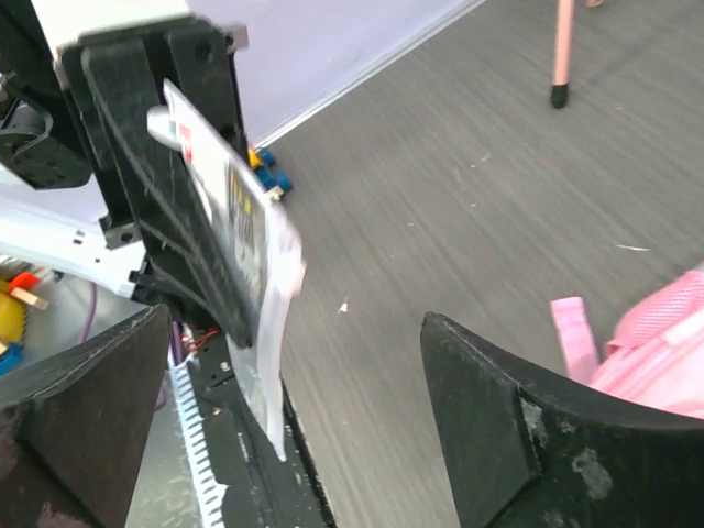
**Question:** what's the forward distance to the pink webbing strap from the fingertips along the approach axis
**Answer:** 5.6 in

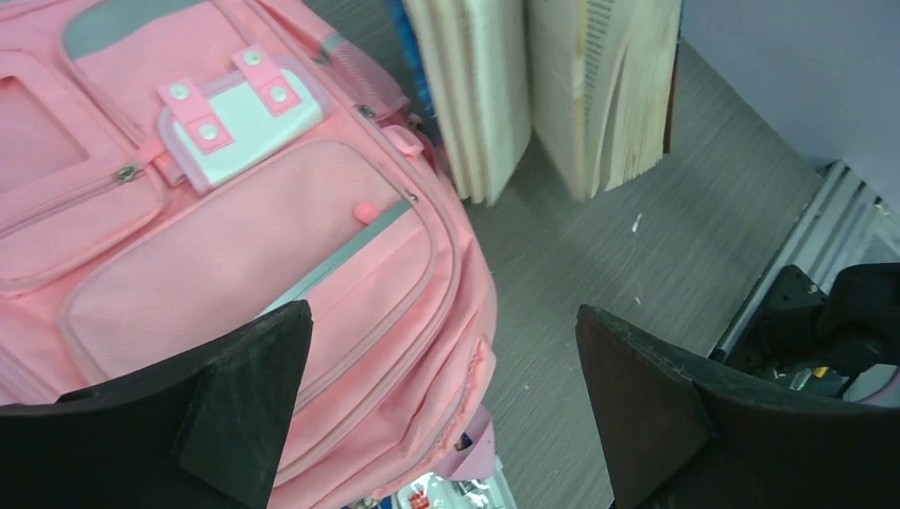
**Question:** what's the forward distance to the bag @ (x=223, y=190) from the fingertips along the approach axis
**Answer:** 6.3 in

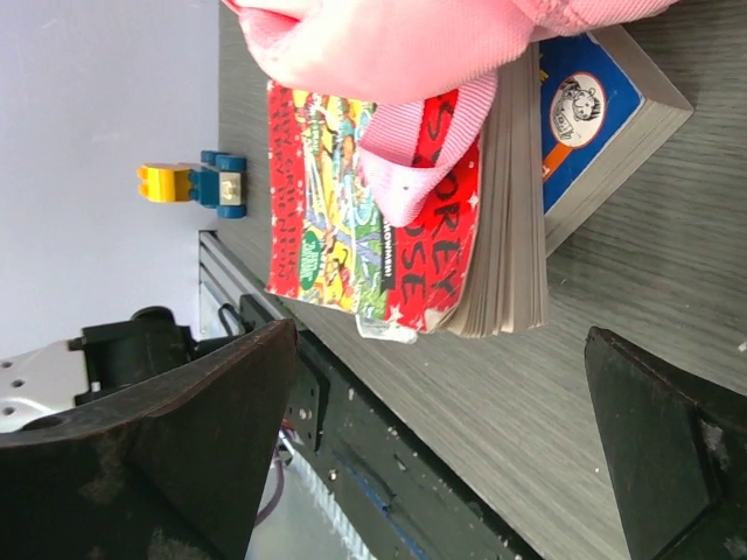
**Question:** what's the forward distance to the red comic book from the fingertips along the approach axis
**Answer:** 2.3 in

